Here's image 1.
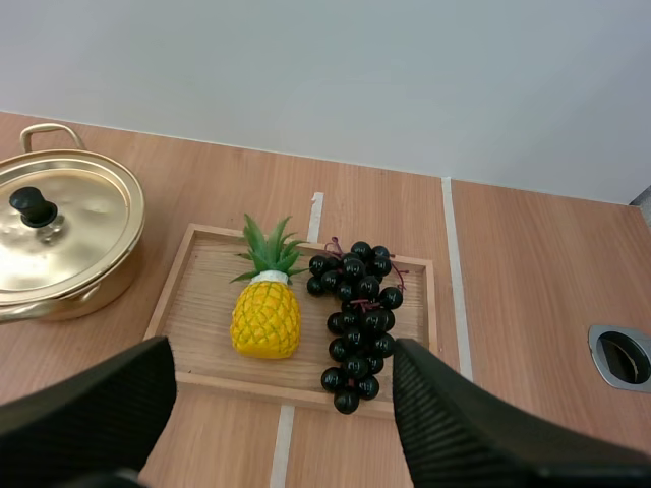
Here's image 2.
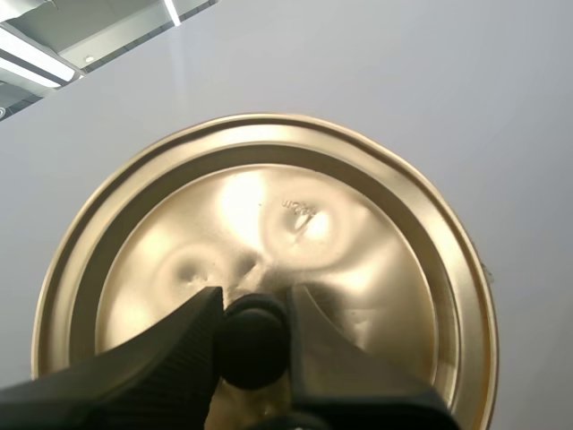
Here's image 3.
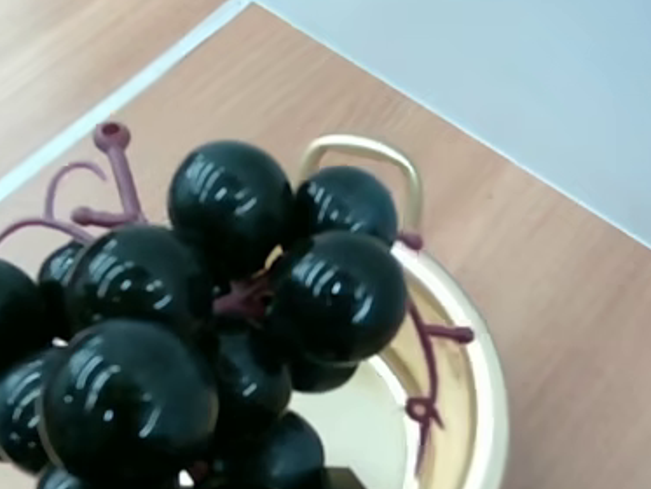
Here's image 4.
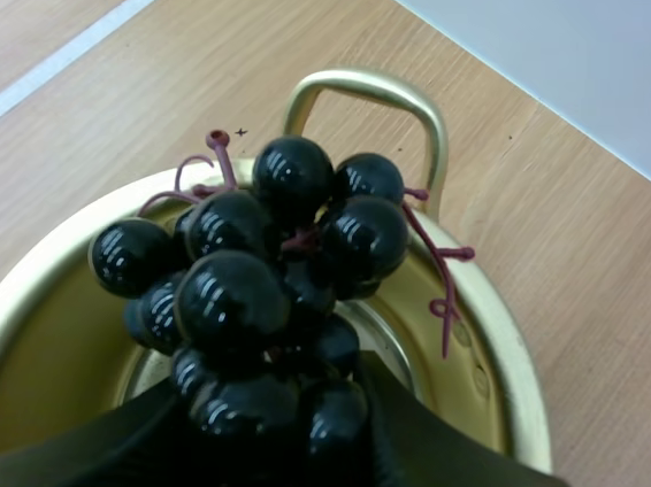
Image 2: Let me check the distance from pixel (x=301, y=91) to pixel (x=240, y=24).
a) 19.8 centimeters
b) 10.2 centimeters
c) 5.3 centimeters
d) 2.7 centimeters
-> b
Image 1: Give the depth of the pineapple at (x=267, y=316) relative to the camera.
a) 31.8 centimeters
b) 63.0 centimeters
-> a
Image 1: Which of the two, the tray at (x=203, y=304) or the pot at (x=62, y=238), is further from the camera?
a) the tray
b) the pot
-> a
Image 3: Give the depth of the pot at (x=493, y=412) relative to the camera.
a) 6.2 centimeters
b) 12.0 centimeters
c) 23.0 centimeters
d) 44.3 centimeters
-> c
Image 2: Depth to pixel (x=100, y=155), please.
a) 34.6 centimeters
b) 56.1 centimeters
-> a
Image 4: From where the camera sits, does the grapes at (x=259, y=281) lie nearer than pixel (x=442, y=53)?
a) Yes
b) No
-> a
